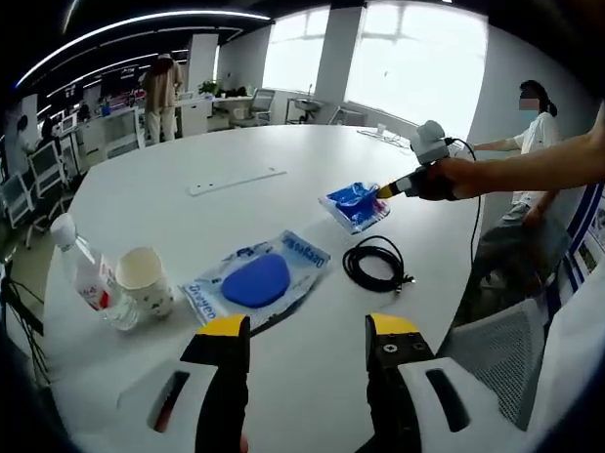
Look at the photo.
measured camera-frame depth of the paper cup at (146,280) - 18 centimeters
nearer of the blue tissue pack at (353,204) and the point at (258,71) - The blue tissue pack at (353,204)
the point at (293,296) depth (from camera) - 28 centimeters
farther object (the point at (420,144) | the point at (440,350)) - The point at (420,144)
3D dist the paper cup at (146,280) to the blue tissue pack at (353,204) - 35 centimeters
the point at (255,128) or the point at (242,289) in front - The point at (242,289)
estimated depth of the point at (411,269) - 35 centimeters
